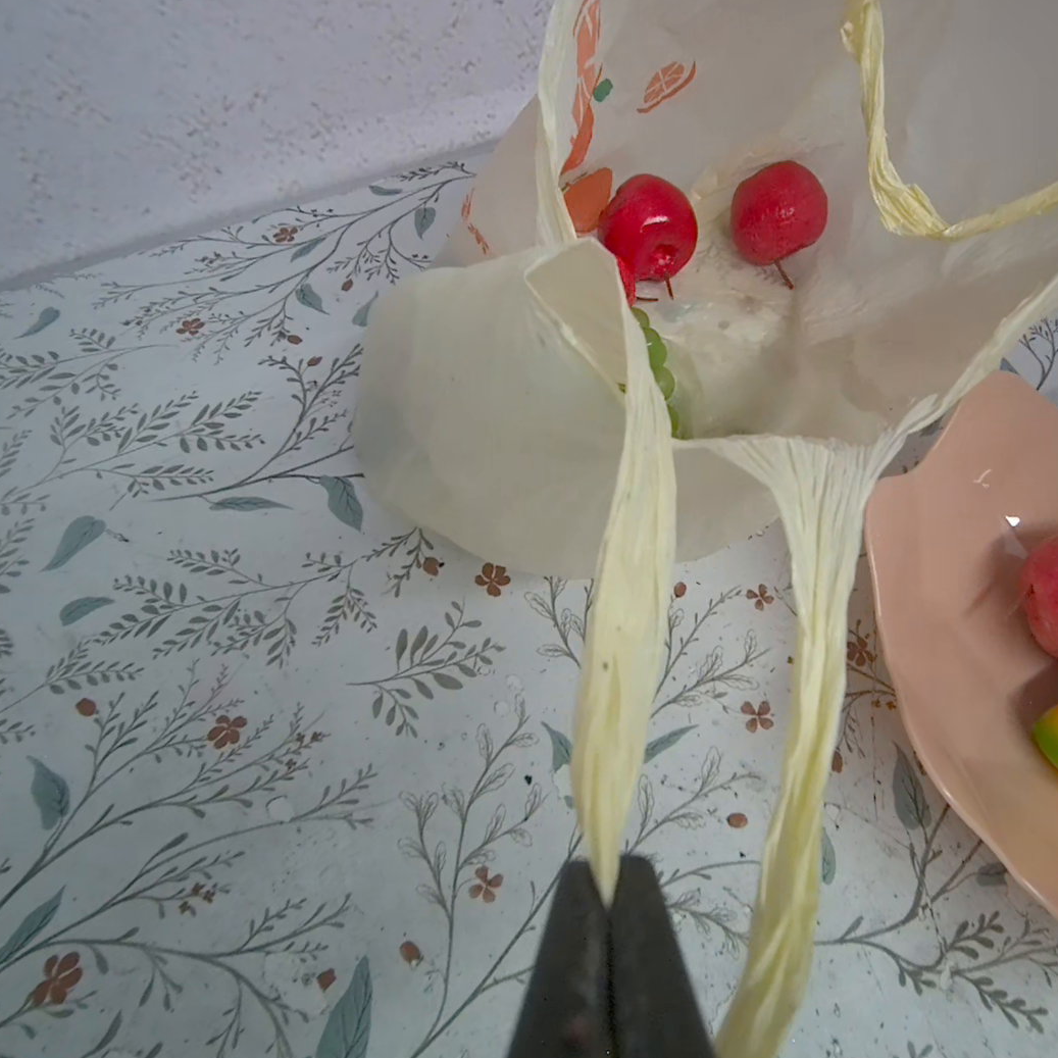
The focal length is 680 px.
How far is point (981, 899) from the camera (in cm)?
25.9
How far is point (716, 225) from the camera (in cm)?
43.7
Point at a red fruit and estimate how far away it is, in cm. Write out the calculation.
Pixel: (647, 227)
Opposite edges: (618, 190), (685, 263)
Apparent span = √((685 − 618)² + (263 − 190)²) = 99 px
Actual span ≈ 5.5 cm
Depth = focal length × actual span / apparent span = 680 × 5.5 / 99 = 37.8 cm
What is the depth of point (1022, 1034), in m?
0.238
